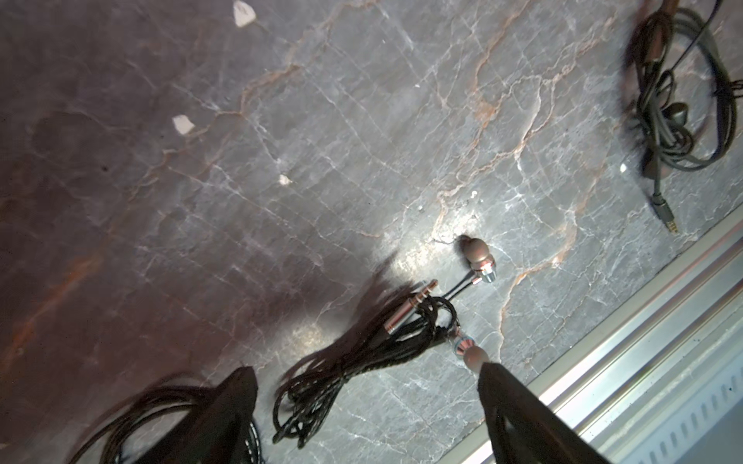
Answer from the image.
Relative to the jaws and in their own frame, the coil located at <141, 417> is 10.1 cm left, 3.4 cm down and 0.6 cm forward.
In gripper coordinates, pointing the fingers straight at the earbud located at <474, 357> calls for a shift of 5.3 cm right and 2.5 cm down.
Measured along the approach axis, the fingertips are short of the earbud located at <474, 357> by 2.8 cm.
